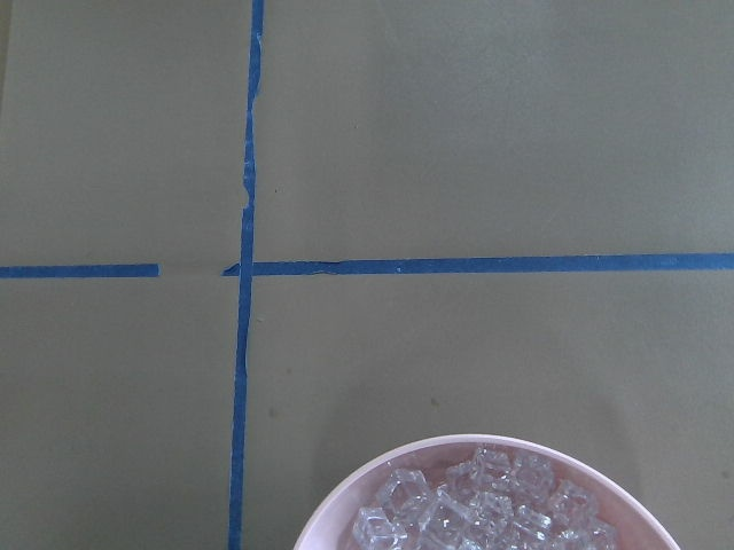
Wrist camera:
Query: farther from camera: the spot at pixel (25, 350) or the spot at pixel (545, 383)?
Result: The spot at pixel (25, 350).
